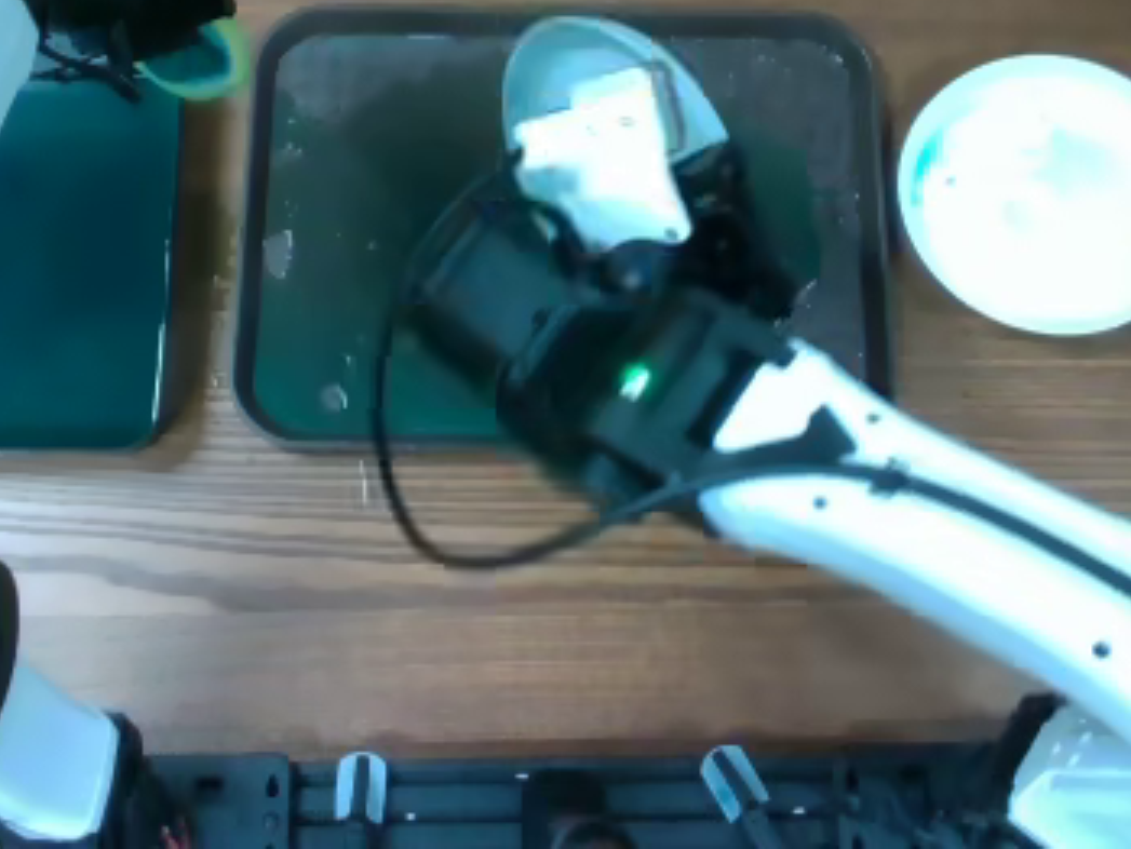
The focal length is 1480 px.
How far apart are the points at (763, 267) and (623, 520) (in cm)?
15.4
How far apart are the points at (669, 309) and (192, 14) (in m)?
0.27
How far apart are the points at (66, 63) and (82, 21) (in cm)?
5.4
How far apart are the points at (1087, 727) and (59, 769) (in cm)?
44.5
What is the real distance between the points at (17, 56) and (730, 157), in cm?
35.0
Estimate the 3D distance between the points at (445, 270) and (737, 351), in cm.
11.8
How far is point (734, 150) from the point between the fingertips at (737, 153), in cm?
1.4
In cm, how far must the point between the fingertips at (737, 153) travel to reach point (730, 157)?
2.1
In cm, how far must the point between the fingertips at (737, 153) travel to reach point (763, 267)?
11.0
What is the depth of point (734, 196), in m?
0.64
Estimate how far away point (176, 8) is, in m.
0.66
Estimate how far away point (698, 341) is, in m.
0.53
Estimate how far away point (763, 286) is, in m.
0.65
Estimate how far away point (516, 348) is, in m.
0.57
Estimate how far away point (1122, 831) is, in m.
0.57
